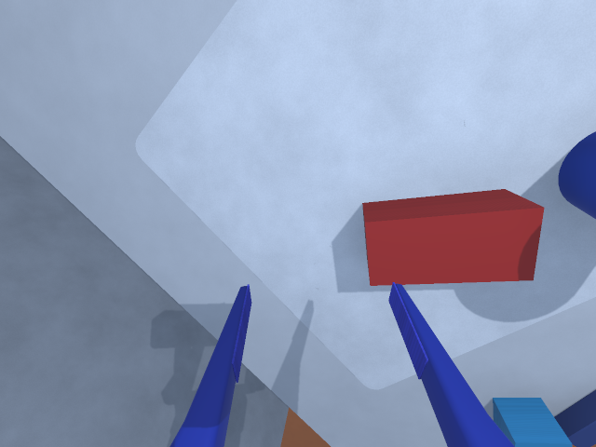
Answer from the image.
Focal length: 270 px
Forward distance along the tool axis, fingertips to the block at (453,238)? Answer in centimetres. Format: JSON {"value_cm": 3.9}
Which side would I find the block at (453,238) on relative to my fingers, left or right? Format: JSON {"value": "right"}
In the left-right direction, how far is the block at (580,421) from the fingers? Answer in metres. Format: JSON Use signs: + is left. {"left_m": -0.210}
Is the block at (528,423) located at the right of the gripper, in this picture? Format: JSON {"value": true}
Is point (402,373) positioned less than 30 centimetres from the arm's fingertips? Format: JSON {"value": true}
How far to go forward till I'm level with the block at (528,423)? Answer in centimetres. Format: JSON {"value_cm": 1.1}
